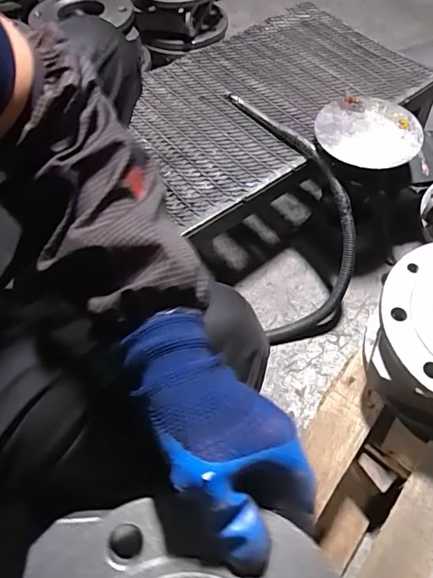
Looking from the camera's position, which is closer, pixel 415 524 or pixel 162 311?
pixel 162 311

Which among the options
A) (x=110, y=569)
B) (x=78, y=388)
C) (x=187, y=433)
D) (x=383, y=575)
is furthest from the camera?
(x=383, y=575)

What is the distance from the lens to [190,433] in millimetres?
249

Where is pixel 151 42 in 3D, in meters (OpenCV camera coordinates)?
(-0.144, -0.565, 0.985)

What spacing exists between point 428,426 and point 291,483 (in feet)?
1.10

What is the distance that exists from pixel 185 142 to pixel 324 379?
1.474 feet

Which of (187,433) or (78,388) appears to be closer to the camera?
(187,433)

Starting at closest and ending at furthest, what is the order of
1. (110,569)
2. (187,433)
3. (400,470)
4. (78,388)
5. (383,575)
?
1. (187,433)
2. (110,569)
3. (78,388)
4. (383,575)
5. (400,470)

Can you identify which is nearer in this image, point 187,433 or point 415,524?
point 187,433

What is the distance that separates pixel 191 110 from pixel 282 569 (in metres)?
0.71

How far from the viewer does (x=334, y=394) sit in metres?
0.58

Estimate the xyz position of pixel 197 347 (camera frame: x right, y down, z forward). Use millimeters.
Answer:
(-9, 32, 277)

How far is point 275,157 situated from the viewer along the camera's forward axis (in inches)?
27.77

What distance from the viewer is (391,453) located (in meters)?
0.55

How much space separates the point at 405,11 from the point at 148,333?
1.50 meters

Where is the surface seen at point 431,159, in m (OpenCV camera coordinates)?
(0.376, -0.227, 0.723)

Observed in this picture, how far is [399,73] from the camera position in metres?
0.79

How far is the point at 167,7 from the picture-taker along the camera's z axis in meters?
0.93

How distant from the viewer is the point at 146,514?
0.925ft

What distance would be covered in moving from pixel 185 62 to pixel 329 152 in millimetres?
388

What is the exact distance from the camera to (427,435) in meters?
0.54

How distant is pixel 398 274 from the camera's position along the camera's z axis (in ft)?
1.71

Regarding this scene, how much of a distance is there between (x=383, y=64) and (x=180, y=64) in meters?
0.40
